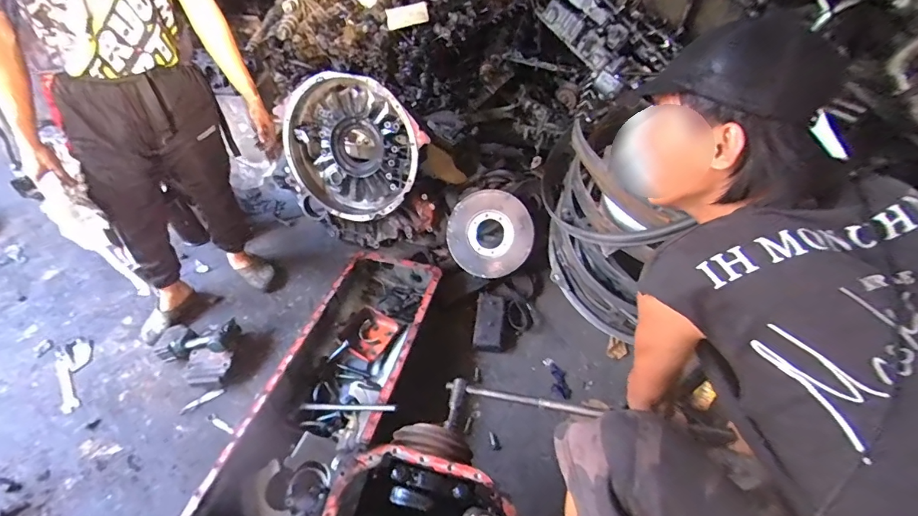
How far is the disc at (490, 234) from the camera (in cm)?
164.6
